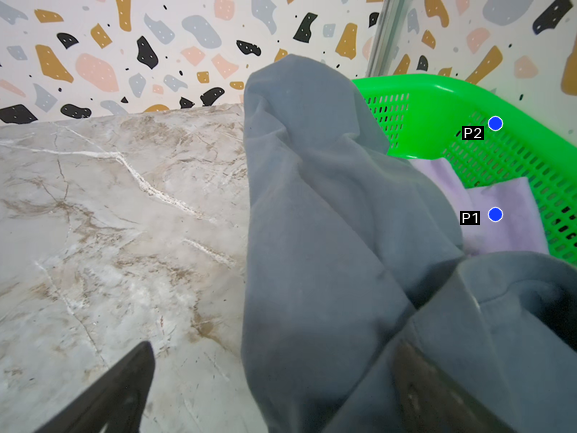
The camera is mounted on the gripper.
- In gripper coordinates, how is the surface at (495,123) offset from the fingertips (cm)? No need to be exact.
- right 24 cm, up 5 cm, forward 21 cm
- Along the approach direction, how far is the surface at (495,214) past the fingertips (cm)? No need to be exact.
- 15 cm
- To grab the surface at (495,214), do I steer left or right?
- right
